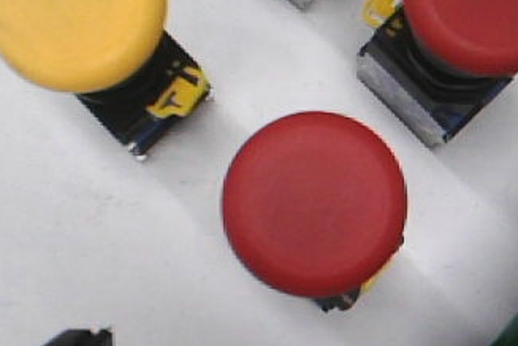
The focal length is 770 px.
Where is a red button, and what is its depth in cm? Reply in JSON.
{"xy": [316, 203], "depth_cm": 15.6}
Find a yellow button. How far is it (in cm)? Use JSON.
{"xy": [75, 2], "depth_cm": 16.5}
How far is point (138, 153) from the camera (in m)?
0.217
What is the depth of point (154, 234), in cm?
22.9
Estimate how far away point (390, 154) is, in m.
0.161
